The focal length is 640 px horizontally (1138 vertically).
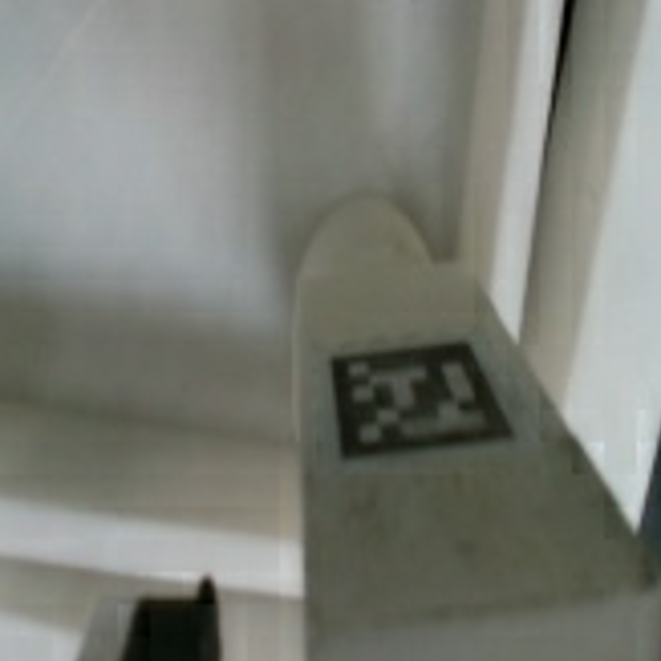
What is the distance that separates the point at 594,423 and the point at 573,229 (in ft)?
0.074

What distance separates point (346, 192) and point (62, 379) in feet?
0.214

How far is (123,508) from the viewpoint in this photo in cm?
12.6

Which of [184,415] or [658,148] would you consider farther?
[184,415]

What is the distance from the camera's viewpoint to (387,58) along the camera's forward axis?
13.4 centimetres

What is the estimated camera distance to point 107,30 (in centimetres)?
13.0

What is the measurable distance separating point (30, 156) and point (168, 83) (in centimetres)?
2.9

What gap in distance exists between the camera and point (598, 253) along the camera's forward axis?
0.120 metres

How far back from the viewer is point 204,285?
0.140m

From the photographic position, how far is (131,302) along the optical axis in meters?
0.139

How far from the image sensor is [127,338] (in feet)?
0.461

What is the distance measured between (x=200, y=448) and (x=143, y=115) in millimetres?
41

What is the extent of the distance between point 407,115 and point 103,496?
0.247 feet

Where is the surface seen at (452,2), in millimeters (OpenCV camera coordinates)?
(25, -39, 132)

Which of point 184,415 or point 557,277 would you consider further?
point 184,415

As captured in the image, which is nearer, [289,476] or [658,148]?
[658,148]

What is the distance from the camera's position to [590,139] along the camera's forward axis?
0.386 ft

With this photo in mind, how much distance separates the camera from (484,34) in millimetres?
134

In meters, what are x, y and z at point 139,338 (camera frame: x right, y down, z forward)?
(-0.041, 0.001, 0.141)

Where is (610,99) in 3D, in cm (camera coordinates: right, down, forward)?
(5.1, -2.4, 11.6)

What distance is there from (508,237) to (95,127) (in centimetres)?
8.5
